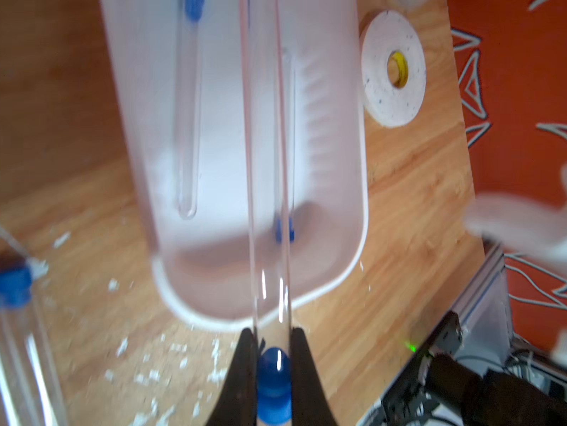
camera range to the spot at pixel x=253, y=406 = 2.6 inches
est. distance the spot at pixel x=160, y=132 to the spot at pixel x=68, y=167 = 2.4 inches
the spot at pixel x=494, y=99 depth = 16.7 inches
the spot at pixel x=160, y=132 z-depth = 6.8 inches
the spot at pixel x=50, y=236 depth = 5.9 inches
